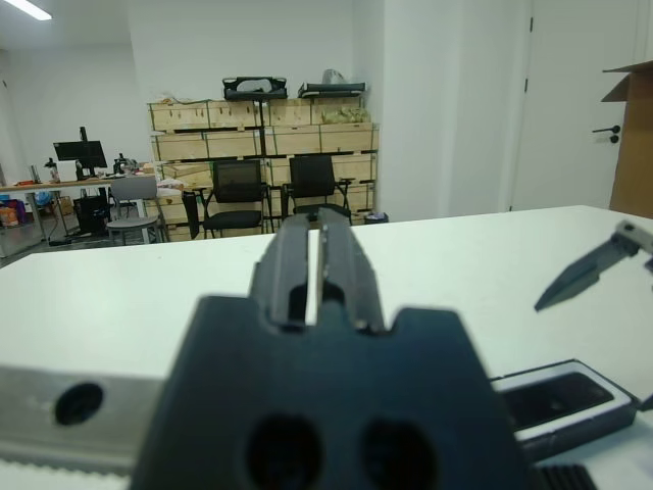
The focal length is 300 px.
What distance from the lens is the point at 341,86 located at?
292.0cm

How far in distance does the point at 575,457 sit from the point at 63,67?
5.315m

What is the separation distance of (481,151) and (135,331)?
11.031 ft

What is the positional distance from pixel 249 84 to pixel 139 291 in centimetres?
290.5

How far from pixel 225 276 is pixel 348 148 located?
281.8cm

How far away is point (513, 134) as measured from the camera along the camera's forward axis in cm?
289.2

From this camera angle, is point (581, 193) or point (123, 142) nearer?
point (581, 193)

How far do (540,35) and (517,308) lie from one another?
3214mm

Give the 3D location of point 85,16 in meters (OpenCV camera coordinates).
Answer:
(-2.698, -2.747, 3.465)

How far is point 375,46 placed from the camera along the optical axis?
275.0 cm

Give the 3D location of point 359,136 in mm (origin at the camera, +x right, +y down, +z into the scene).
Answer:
(487, -1119, 3036)

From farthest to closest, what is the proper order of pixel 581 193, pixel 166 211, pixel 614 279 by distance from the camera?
pixel 166 211
pixel 581 193
pixel 614 279

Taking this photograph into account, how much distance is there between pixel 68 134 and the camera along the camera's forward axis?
12.746 feet

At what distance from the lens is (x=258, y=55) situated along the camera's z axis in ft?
10.357

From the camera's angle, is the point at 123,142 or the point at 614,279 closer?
the point at 614,279

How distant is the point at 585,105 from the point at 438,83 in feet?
3.722

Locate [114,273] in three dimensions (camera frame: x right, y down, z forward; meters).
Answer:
(-0.348, 0.046, 0.531)

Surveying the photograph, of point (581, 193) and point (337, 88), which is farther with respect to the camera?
point (337, 88)

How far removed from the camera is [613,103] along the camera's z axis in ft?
6.467

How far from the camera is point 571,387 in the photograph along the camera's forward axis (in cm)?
20.9

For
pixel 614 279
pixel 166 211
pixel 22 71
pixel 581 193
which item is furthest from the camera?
pixel 22 71

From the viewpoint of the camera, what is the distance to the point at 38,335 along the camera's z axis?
0.353 meters

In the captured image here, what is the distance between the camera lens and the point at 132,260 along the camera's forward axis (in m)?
0.592
